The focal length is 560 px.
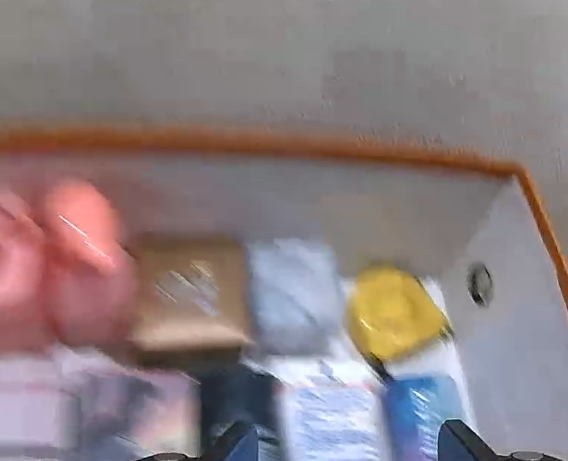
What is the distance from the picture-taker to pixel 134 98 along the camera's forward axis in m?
0.290

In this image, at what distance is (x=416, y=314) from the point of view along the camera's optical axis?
32.5 centimetres

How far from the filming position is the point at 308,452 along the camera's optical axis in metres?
0.272

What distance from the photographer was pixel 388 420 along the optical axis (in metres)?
0.291

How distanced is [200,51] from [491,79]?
0.168 metres

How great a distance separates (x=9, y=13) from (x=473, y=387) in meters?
0.335

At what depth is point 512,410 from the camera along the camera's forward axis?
0.269m

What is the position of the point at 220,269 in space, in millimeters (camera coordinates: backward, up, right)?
(-300, -21, -35)

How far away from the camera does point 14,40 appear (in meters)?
0.259

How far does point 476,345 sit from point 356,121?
151mm

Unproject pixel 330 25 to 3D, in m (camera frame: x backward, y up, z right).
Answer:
(-0.280, 0.109, 0.023)

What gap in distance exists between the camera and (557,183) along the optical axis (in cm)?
36.5

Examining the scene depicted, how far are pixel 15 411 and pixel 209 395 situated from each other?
0.105 meters

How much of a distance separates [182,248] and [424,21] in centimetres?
18.2

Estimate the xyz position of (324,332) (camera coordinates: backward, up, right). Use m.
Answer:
(-0.317, -0.059, 0.023)

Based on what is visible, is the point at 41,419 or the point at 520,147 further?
the point at 520,147

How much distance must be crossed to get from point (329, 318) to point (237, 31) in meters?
0.169

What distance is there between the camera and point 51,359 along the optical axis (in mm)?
274

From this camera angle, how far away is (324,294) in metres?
0.324

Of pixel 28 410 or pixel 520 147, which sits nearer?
pixel 28 410
